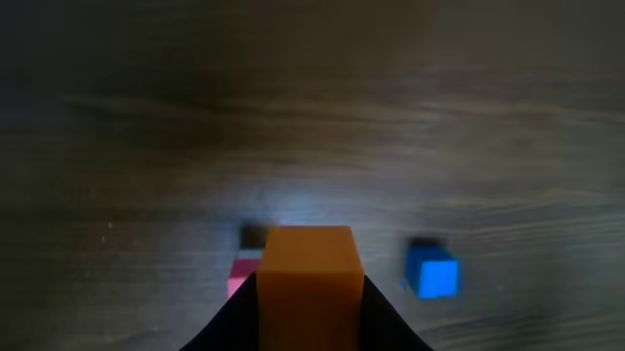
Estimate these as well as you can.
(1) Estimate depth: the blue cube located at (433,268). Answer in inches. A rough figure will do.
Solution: 8 inches.
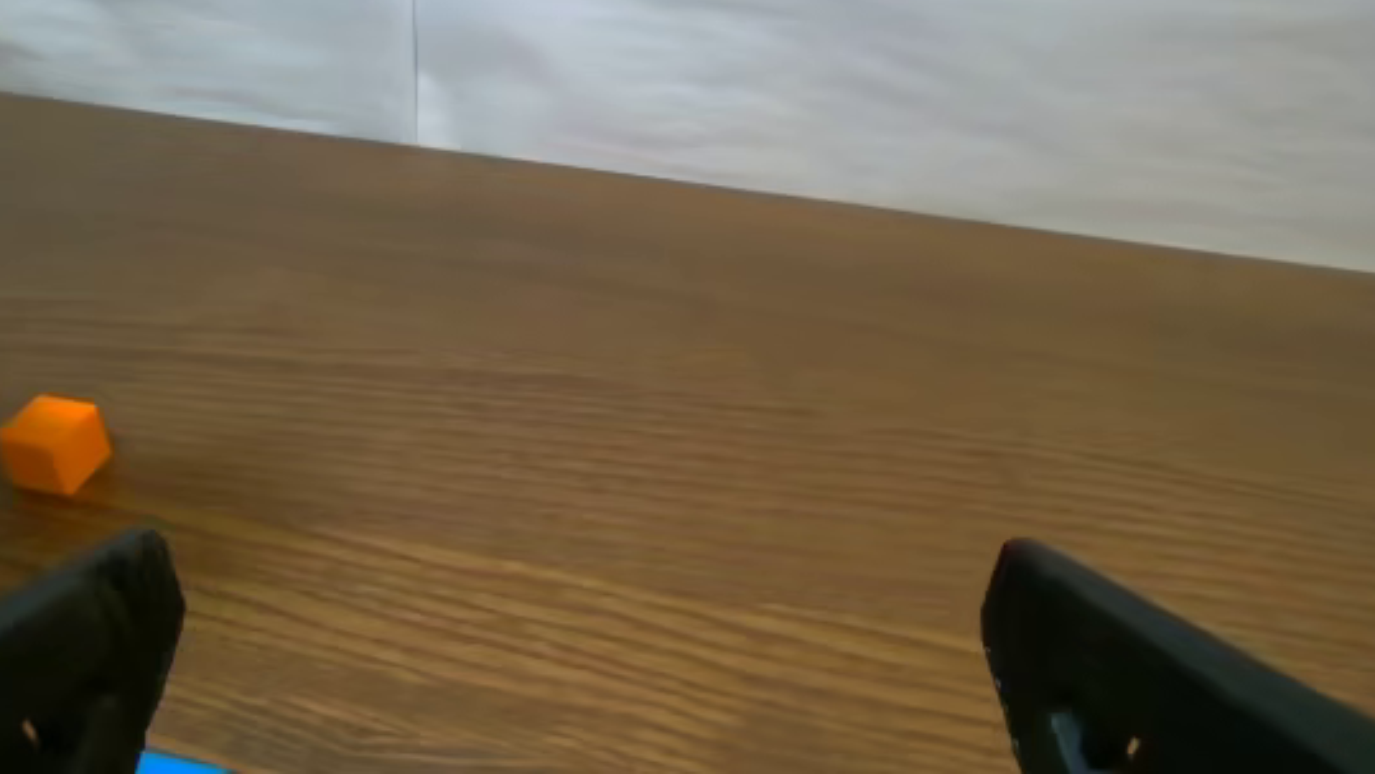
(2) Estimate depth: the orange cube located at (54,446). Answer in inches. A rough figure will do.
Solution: 13 inches.
